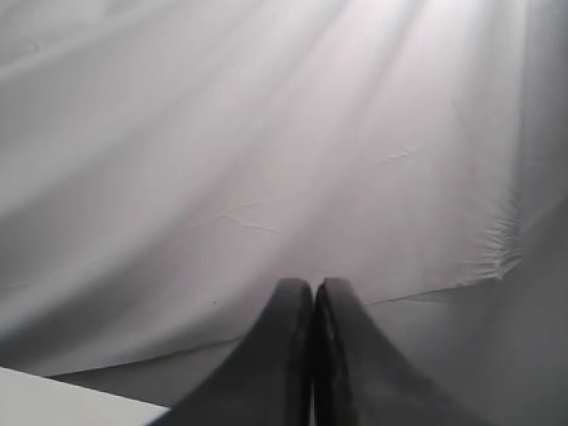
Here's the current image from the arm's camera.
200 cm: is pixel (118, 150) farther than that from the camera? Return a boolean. false
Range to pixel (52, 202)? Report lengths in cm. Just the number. 119.1
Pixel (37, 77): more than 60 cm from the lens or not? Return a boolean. true
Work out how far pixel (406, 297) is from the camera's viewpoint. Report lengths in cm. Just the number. 108.9
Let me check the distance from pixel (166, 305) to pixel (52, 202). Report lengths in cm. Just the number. 29.1
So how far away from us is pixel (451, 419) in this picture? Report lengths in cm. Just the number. 7.0
